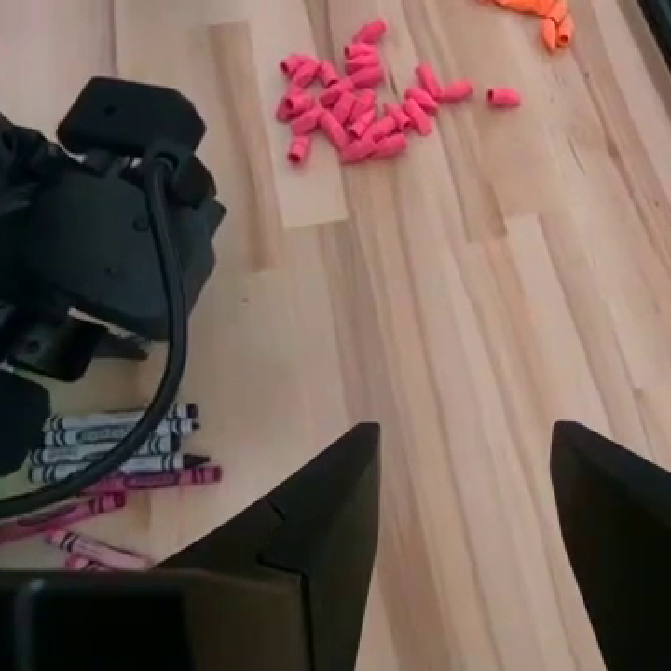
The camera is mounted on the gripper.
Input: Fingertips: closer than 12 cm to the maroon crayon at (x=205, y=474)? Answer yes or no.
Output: No
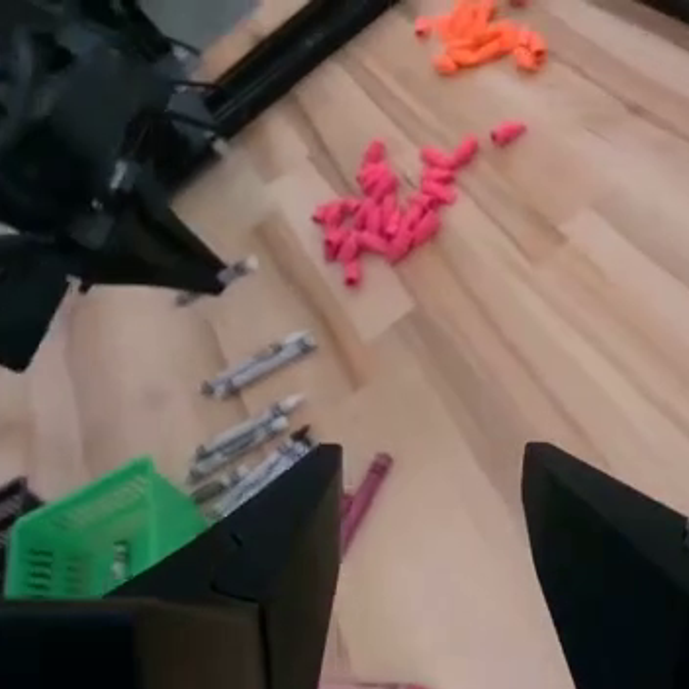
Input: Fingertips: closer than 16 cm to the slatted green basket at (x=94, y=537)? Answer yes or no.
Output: No
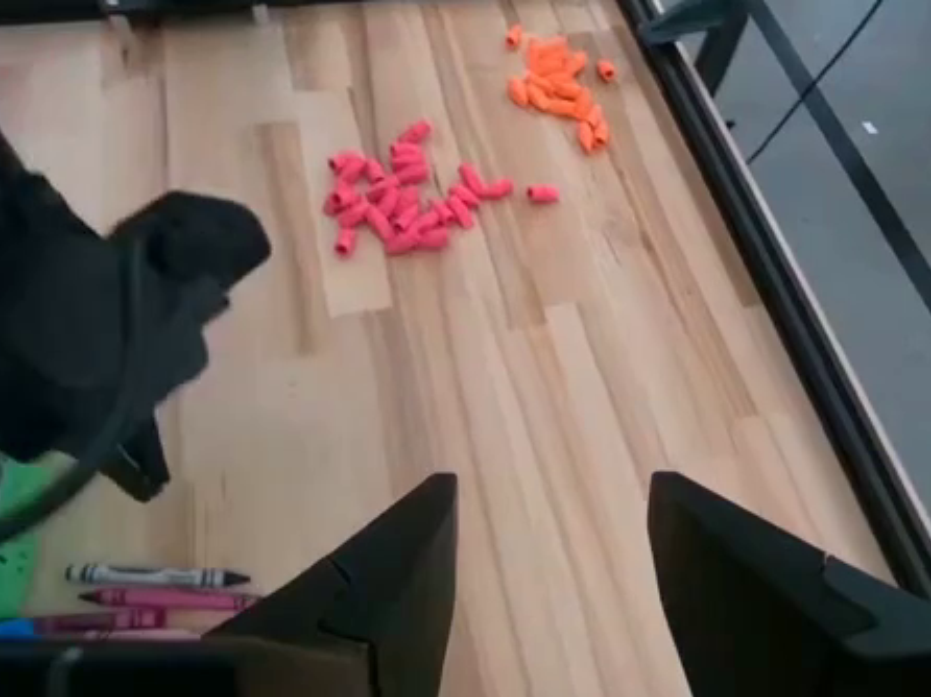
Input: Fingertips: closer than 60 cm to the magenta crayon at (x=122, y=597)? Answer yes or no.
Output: Yes
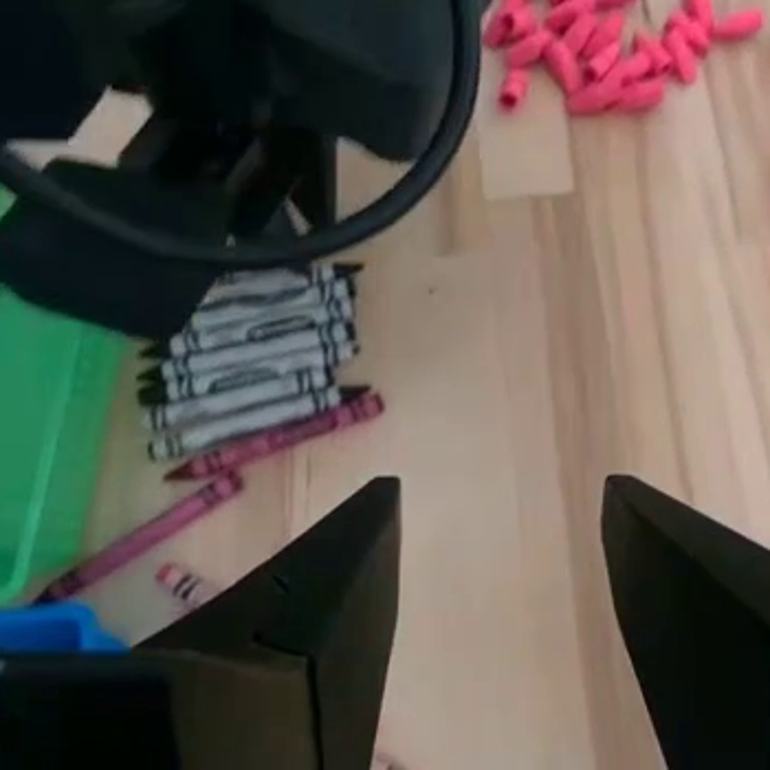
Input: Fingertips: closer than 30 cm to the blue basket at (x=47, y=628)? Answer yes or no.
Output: Yes
